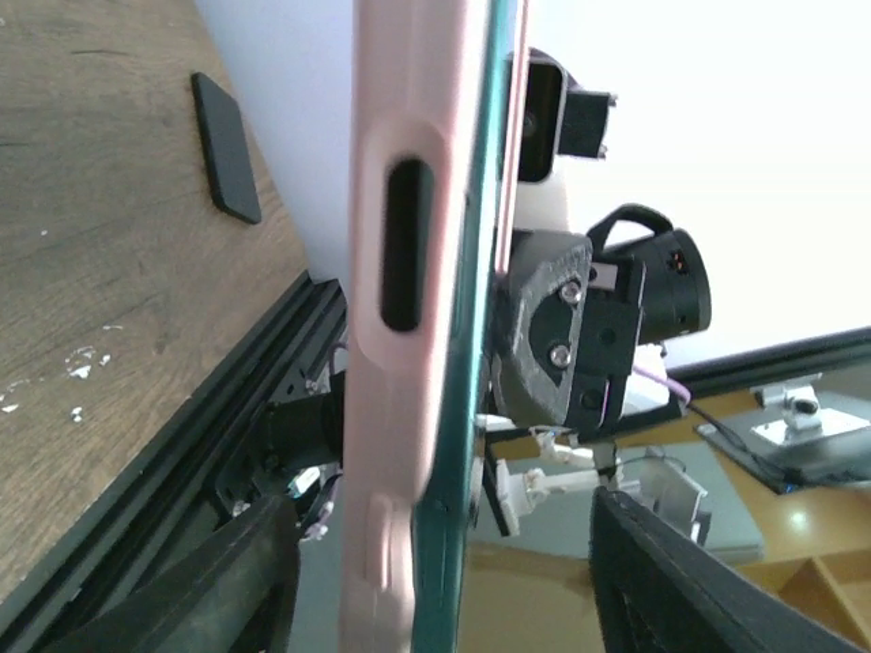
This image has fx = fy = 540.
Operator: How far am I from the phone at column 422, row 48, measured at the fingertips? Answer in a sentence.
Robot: The separation between the fingertips and the phone at column 422, row 48 measures 7.7 cm.
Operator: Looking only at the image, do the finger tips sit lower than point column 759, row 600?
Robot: No.
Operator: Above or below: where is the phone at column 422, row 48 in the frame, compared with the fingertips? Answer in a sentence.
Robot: In the frame, the phone at column 422, row 48 is above the fingertips.
